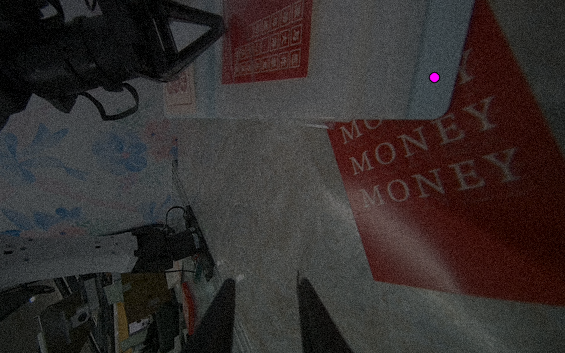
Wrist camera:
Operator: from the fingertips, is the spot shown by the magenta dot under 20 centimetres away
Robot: Yes
